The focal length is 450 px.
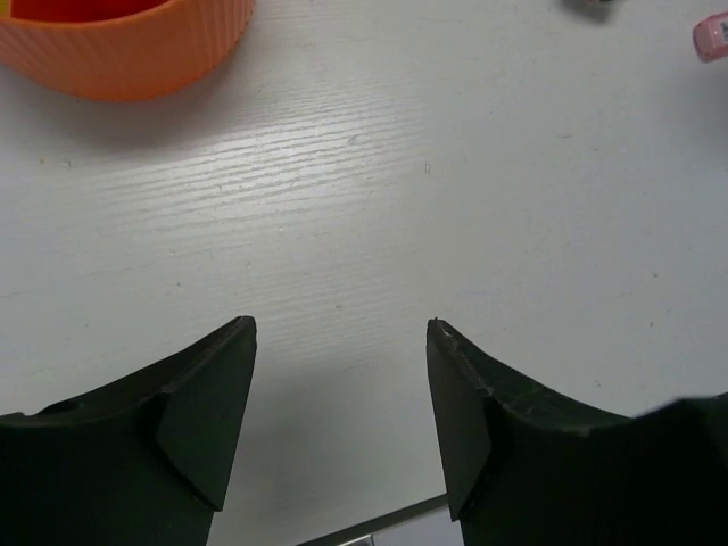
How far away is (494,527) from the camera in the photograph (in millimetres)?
79

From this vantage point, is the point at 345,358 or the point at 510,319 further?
the point at 510,319

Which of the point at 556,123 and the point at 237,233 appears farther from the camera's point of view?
the point at 556,123

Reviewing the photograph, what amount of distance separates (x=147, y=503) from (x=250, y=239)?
0.608 ft

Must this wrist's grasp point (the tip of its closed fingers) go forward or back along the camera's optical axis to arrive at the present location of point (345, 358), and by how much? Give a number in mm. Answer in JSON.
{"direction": "forward", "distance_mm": 116}

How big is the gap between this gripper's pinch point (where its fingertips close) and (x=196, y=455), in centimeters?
6.3

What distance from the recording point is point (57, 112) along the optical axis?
0.743ft

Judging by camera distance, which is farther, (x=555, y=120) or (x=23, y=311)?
(x=555, y=120)

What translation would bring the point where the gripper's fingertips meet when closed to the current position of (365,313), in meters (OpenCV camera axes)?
(0.011, 0.005, 0.118)

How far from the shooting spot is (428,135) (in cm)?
27.3

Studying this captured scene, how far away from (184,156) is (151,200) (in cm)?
3.0

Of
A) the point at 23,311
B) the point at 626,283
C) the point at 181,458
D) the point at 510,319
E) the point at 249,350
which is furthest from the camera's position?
the point at 626,283

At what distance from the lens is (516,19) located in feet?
0.936

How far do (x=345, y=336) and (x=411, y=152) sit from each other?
11.7cm

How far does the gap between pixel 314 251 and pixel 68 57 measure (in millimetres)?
143

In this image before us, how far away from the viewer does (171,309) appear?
0.242 metres

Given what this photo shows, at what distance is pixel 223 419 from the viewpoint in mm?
118

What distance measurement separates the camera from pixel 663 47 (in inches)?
12.31

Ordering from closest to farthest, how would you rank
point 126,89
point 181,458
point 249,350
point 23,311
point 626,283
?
1. point 181,458
2. point 249,350
3. point 126,89
4. point 23,311
5. point 626,283

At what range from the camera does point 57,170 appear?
0.227 m

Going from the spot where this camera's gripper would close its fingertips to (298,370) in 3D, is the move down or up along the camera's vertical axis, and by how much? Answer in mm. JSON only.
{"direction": "down", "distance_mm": 37}

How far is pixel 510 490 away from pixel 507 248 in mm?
238

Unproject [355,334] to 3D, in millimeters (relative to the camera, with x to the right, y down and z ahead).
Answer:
(0, 34, 266)

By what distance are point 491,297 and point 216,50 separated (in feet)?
0.686

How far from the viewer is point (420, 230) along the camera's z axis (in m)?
0.274

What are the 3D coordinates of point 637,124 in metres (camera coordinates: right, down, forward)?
(0.198, -0.107, 0.310)

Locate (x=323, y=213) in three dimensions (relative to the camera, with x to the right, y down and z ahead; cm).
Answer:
(-1.8, -3.7, 26.0)
